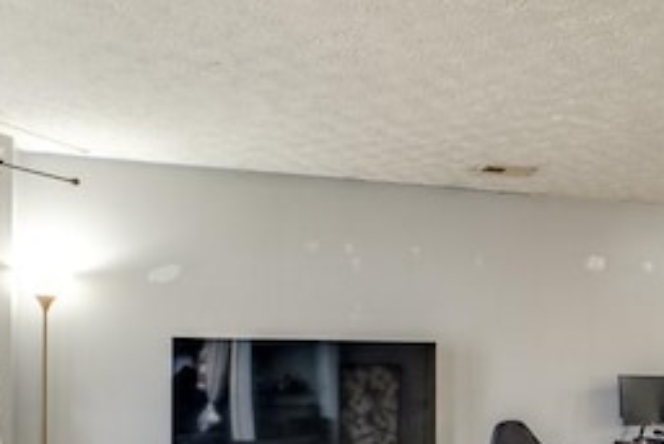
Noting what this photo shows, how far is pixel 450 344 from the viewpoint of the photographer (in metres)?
4.65

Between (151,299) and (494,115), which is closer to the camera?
(494,115)

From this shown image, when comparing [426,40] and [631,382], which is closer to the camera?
[426,40]

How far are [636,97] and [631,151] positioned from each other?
0.83 metres

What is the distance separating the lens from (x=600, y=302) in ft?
16.2

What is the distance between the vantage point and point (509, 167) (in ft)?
14.0

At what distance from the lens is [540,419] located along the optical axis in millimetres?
4705

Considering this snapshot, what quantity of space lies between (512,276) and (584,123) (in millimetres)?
1561

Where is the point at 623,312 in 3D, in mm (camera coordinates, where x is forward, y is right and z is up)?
(4975, 1914, -595)

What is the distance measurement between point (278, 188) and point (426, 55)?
1.91m

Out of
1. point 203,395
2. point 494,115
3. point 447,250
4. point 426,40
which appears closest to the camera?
point 426,40

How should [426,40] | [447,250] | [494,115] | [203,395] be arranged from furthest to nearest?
[447,250] → [203,395] → [494,115] → [426,40]

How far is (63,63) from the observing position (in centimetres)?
301

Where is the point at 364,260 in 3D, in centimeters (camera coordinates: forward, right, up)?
(461, 20, -24)

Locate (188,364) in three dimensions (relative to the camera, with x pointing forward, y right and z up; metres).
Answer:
(4.05, -0.73, -0.74)

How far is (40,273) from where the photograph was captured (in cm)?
413

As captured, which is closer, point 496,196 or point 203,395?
point 203,395

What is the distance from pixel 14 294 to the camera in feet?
13.5

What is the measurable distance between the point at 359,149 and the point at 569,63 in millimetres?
1371

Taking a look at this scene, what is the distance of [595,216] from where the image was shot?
16.5 feet

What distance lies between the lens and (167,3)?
248cm

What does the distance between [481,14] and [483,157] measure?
169 cm

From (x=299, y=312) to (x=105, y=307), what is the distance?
103 cm
